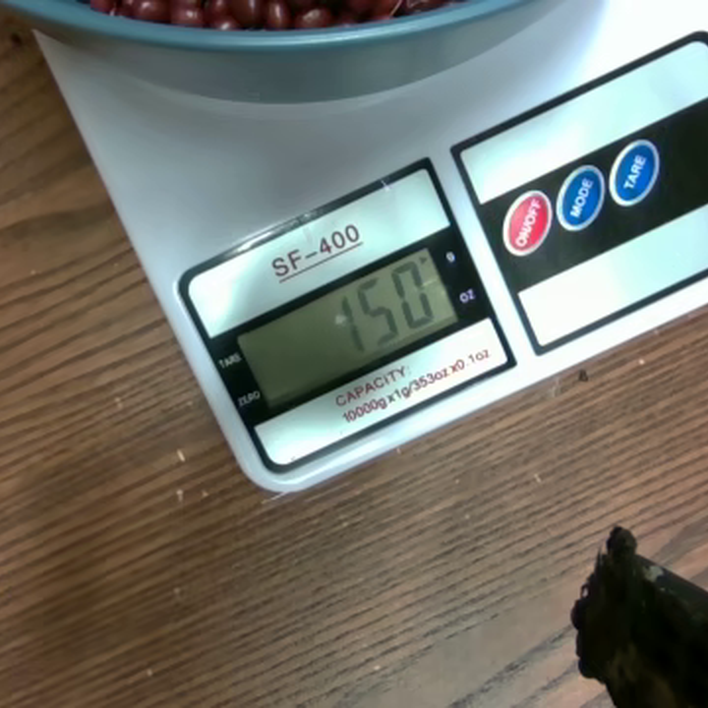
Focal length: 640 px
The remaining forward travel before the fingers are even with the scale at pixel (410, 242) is 8cm.
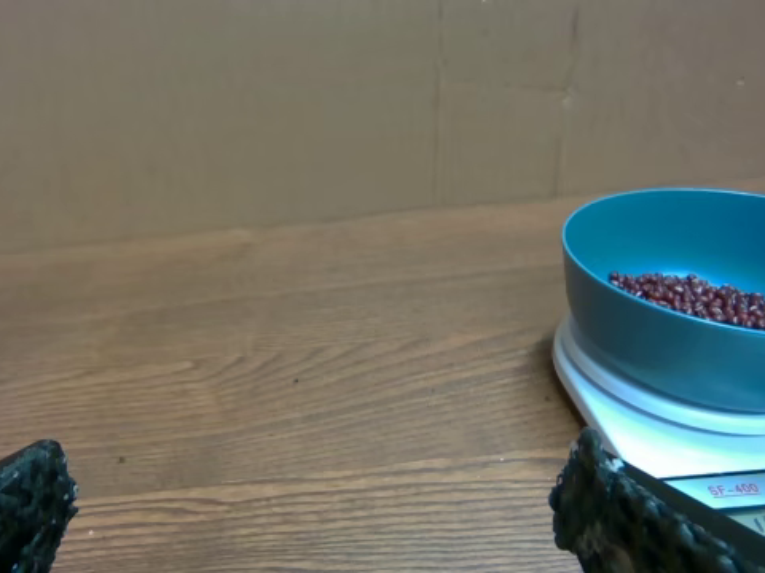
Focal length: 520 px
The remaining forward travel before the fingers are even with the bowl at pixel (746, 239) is 24cm.
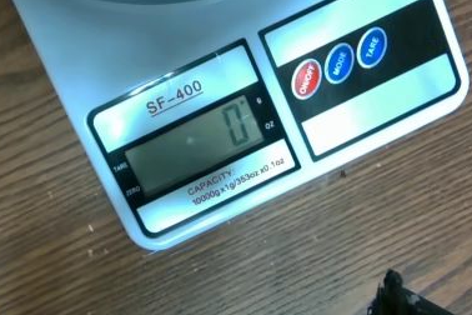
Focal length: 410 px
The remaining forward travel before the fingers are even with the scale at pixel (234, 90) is 8cm.
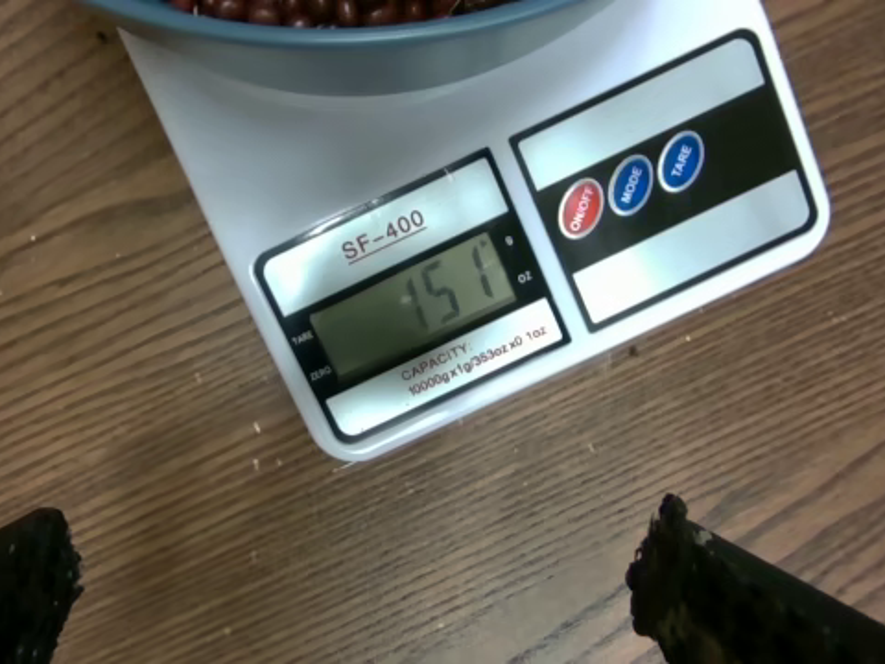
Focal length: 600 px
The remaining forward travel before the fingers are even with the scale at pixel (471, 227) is 8cm.
